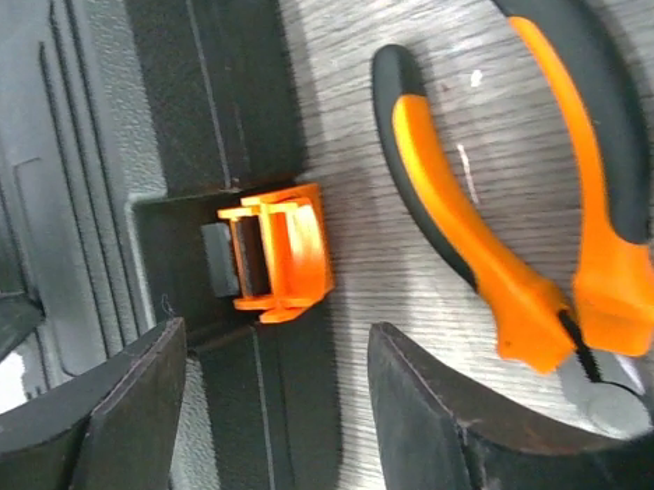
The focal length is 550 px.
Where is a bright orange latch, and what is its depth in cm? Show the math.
Location: (292, 218)
Opposite edges: (267, 193), (290, 318)
Size in pixels = √((290 - 267)² + (318 - 193)²) = 127 px
Real size ≈ 3.7 cm
Depth = focal length · real size / size in pixels = 550 · 3.7 / 127 = 16.0 cm
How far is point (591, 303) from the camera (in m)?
0.12
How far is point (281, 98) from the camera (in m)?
0.17
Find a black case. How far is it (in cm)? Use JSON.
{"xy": [115, 67], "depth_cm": 14.1}
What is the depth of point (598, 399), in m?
0.13
